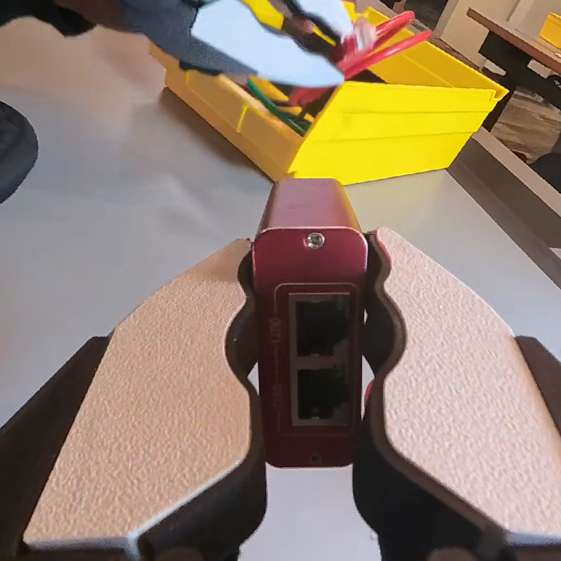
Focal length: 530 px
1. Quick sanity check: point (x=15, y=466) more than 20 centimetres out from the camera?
No.
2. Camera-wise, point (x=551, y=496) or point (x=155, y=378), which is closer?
Point (x=551, y=496).
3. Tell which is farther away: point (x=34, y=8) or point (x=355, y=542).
Point (x=34, y=8).
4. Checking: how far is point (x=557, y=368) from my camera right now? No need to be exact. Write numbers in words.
Eight centimetres.
